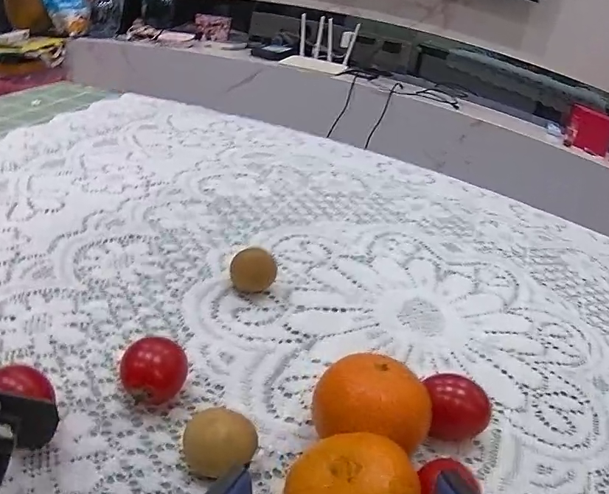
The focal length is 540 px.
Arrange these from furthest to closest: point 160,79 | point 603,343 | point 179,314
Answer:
point 160,79, point 603,343, point 179,314

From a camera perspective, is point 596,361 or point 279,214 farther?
point 279,214

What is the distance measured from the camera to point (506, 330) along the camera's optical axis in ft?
1.044

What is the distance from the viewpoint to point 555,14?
4.965 feet

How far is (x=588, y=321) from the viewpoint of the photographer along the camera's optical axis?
1.140 feet

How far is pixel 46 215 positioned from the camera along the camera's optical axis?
36.2 centimetres

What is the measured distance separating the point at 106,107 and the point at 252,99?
116.0cm

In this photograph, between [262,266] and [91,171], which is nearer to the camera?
[262,266]

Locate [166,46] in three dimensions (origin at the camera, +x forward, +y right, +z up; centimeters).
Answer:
(181.2, -48.0, 71.4)

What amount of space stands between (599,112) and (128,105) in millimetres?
1506

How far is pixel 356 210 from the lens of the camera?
0.443 metres

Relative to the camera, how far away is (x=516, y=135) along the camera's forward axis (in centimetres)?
147.5

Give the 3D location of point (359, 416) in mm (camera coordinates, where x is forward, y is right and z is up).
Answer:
(190, 19, -60)

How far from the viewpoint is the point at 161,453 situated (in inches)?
7.82

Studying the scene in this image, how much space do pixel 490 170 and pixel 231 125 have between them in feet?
3.660

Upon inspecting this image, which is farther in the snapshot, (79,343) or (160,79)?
(160,79)

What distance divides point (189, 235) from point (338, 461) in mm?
226

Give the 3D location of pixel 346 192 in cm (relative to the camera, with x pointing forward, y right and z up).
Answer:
(47.4, 3.5, 4.7)

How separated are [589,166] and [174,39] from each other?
1.446 m

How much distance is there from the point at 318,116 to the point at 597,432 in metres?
1.529

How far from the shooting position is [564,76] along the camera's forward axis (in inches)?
63.22

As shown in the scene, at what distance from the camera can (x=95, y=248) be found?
32.9cm

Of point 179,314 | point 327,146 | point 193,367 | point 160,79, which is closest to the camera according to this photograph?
point 193,367
